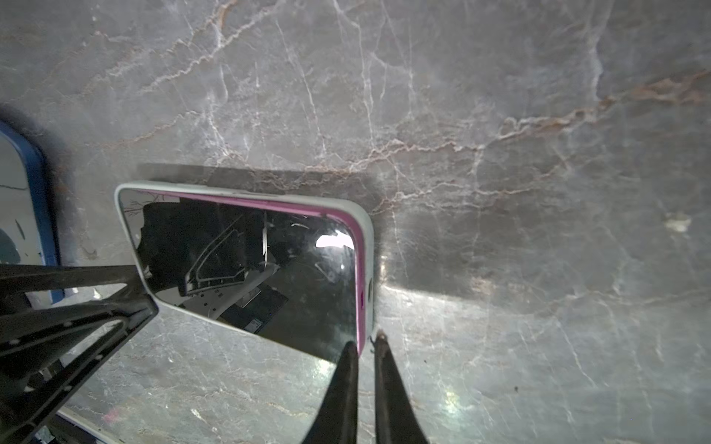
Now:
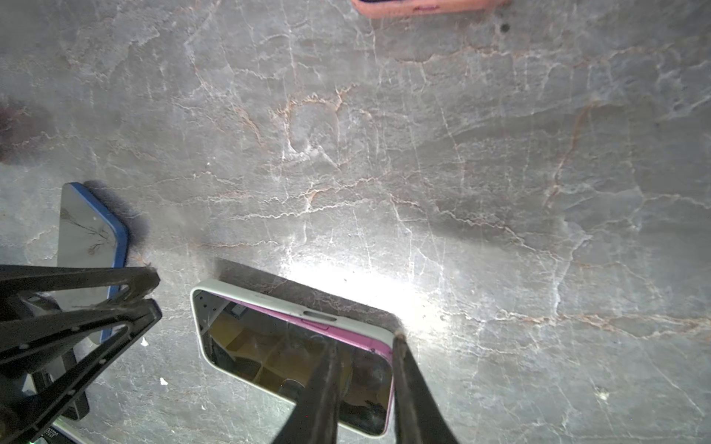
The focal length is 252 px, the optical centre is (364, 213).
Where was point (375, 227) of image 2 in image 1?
[309, 38]
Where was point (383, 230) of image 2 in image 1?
[320, 39]
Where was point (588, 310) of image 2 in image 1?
[653, 75]
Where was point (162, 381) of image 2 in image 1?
hidden
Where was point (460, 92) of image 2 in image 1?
out of view
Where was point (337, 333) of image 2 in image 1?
[280, 205]
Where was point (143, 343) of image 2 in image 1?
[96, 296]
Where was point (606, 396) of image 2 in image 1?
[685, 225]
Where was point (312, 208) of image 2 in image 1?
[225, 38]
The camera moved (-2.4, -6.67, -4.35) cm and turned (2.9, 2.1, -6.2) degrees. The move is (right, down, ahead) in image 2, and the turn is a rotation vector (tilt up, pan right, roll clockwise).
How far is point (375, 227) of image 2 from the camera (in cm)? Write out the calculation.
In image 1: (309, 38)
Lens distortion: small, but non-square pixels can throw off triangulation
Depth by eye ≈ 14.1 cm
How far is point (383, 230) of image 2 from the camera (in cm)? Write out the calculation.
In image 1: (320, 39)
Lens distortion: small, but non-square pixels can throw off triangulation
Depth by eye ≈ 14.0 cm
